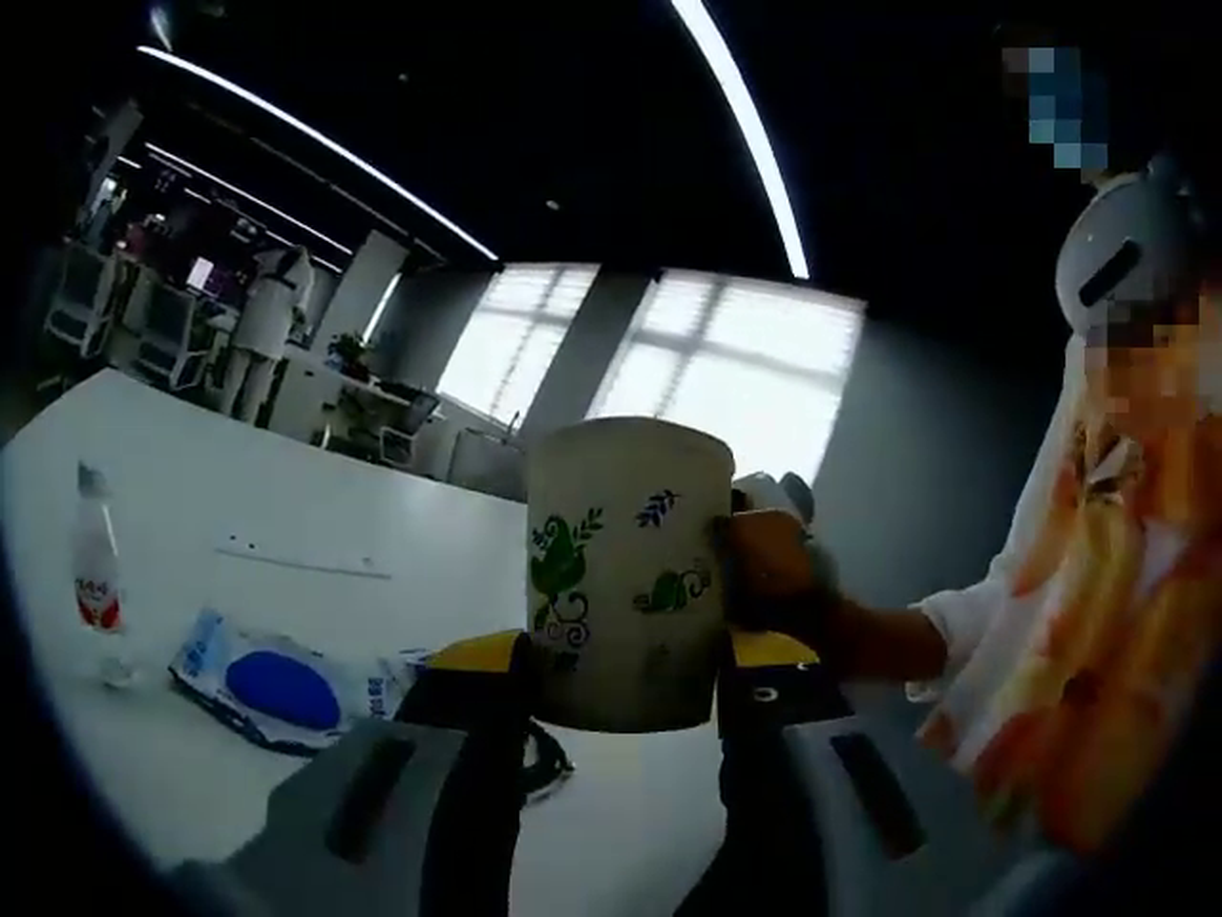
1. Measured side to side, is the white paper cup at (625, 491) larger than 10 centimetres? Yes or no?
no
2. depth from camera for the white paper cup at (625, 491)
(Unit: cm) Round it. Say it as you would aloud.
nine centimetres
